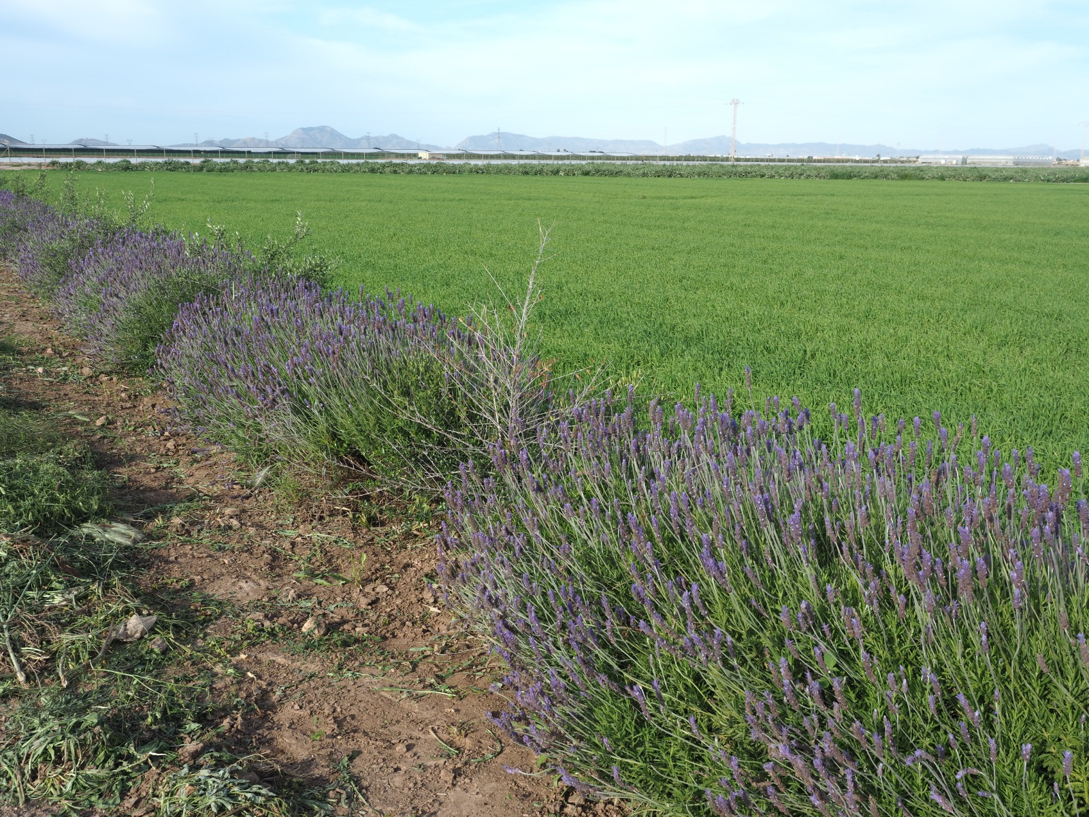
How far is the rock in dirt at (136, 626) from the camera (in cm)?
307.5
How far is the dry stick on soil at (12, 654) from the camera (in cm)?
281.9
